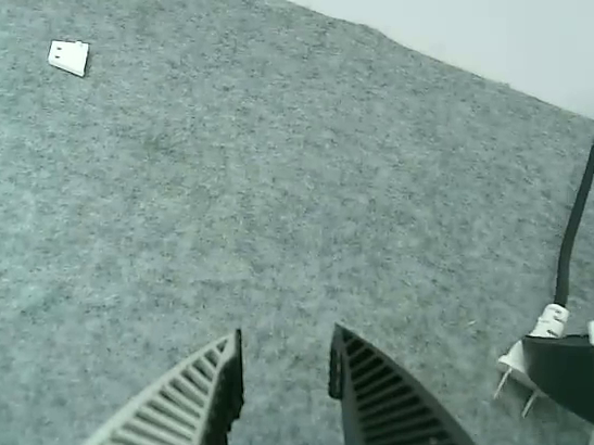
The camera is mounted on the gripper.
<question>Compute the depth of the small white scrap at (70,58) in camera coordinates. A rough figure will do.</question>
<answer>22cm</answer>
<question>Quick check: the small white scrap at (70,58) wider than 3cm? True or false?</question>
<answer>False</answer>
